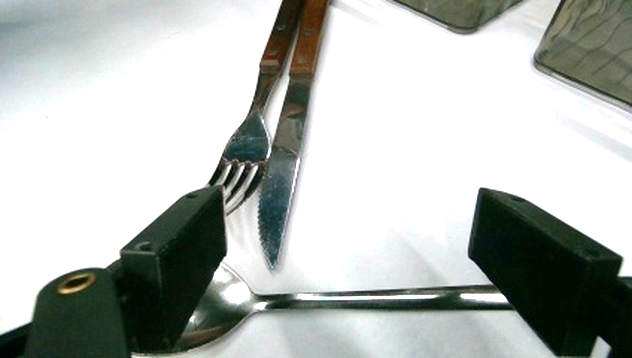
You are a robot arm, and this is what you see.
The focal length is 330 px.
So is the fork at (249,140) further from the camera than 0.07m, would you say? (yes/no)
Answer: yes
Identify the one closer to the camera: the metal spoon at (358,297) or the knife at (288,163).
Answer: the metal spoon
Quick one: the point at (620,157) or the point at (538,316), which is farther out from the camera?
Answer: the point at (620,157)
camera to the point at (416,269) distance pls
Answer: 0.117m
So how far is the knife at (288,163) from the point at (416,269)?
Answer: 0.069m
